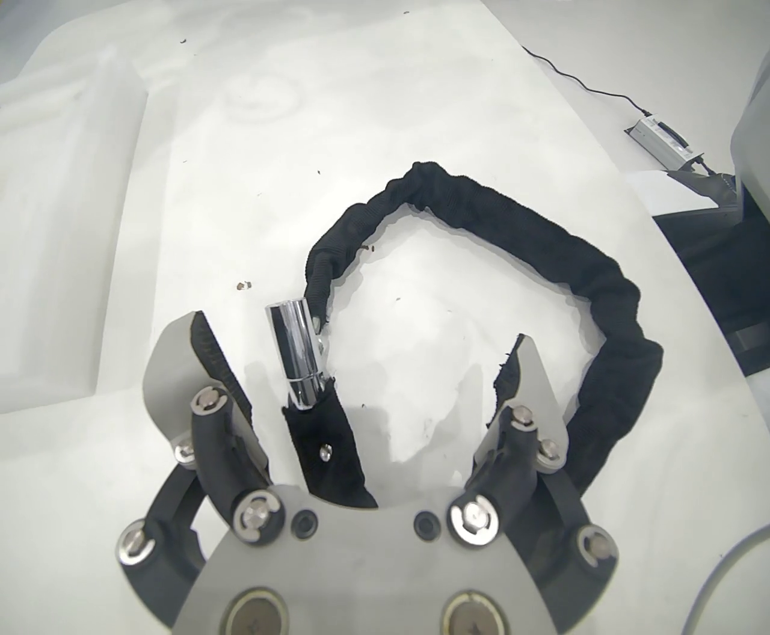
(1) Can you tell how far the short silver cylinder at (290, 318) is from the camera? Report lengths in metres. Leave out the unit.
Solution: 0.13
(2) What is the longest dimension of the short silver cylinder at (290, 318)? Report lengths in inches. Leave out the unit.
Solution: 2
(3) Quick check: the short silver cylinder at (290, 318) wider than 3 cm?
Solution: no
